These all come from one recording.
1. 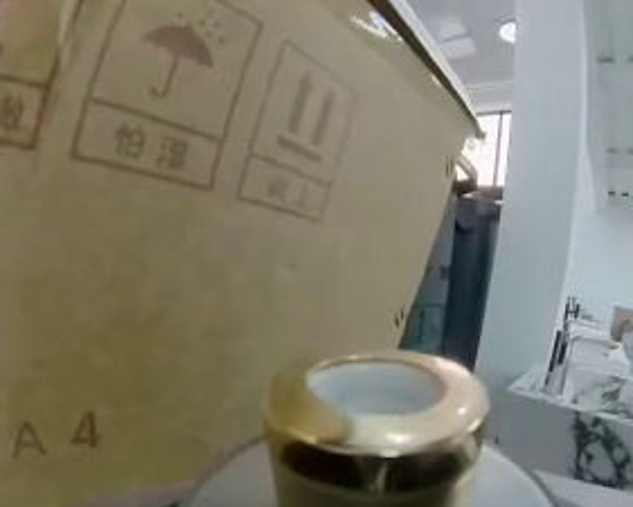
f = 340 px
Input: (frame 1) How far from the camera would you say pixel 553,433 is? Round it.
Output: around 18 inches
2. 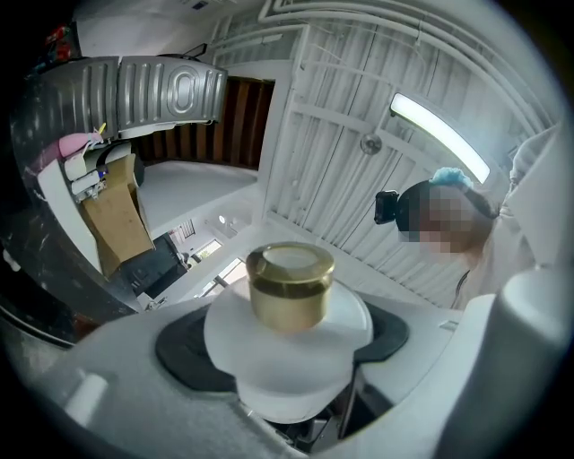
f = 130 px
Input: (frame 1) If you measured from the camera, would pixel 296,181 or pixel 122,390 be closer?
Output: pixel 122,390
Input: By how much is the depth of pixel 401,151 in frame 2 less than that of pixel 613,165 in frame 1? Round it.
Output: 102 inches
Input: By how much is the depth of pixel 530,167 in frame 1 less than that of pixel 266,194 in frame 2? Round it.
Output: 40 inches
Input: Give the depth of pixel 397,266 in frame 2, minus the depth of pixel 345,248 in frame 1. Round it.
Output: 62 inches
